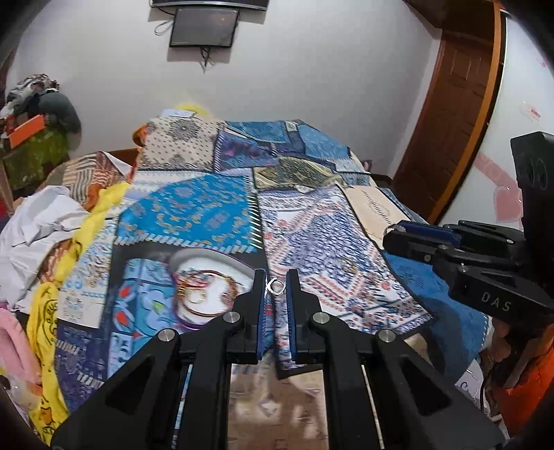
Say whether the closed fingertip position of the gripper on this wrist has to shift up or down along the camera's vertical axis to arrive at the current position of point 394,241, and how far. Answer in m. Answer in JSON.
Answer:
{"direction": "up", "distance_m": 0.021}

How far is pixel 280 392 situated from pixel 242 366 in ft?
0.151

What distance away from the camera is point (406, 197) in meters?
1.917

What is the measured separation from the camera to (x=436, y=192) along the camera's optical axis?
1.492 meters

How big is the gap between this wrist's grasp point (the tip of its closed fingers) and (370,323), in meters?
0.122

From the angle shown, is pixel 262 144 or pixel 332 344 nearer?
pixel 332 344

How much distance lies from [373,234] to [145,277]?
1.085ft

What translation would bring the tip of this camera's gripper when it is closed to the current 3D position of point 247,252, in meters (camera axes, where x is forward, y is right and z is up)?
(0.160, -0.041, -0.006)

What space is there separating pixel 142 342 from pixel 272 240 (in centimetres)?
22.7

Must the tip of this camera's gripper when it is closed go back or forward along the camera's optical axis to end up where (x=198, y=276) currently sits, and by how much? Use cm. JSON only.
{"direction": "forward", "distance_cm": 8.6}

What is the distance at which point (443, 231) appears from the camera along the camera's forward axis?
0.131 m

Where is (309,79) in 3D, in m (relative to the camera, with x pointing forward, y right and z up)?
(1.290, 0.233, 1.052)

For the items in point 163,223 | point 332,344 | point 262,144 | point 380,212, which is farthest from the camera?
point 262,144

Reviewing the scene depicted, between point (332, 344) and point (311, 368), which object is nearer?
point (332, 344)

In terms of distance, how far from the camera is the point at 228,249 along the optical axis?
28.9cm

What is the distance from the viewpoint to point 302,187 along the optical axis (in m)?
0.441

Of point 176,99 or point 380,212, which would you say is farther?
point 176,99

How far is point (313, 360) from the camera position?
0.066 metres

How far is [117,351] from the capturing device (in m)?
0.148

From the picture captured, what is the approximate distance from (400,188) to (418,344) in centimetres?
226.1

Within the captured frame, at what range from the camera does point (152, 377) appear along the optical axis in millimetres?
43

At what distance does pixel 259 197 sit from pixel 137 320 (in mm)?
280

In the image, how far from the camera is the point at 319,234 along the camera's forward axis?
291mm

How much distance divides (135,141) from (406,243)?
845 millimetres

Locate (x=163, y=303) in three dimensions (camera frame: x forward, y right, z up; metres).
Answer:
(0.205, -0.131, -0.091)

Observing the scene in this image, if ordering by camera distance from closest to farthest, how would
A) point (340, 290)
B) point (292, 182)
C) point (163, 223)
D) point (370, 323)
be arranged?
point (370, 323)
point (340, 290)
point (163, 223)
point (292, 182)

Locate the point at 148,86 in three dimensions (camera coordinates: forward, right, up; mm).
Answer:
(982, -843, 896)
